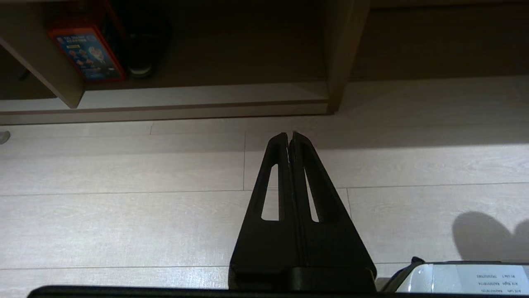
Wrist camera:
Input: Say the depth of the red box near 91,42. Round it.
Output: Approximately 75 centimeters.
